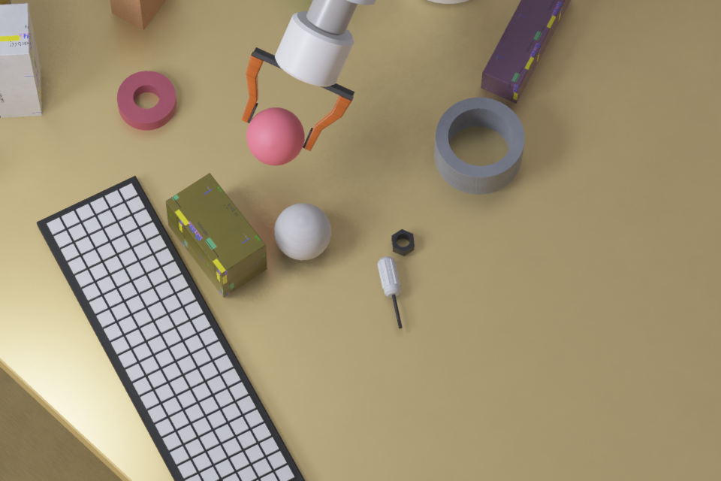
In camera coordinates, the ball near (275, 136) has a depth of three hundred twenty-one centimetres.
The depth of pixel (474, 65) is three hundred forty-four centimetres.
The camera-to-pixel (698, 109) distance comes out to three hundred forty-two centimetres.
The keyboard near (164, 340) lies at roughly three hundred twenty-seven centimetres from the camera.
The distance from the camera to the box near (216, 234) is three hundred twenty-six centimetres.
